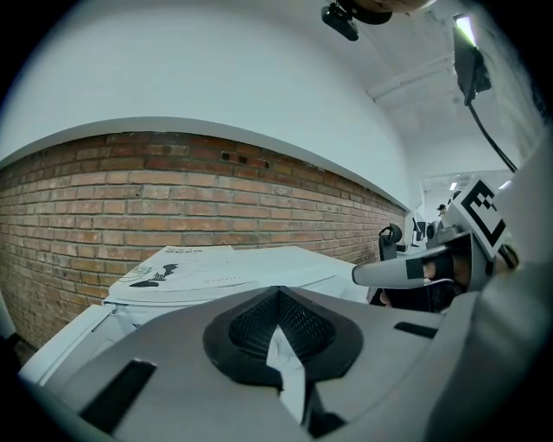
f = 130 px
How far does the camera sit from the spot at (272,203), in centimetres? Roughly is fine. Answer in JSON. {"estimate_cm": 62}
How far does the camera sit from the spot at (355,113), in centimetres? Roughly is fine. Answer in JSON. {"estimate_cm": 82}
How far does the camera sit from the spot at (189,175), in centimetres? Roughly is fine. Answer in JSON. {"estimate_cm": 45}
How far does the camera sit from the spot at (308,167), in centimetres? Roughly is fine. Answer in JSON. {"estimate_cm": 72}
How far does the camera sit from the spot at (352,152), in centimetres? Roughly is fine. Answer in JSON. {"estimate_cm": 74}
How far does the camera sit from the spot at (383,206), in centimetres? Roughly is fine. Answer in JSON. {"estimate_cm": 133}
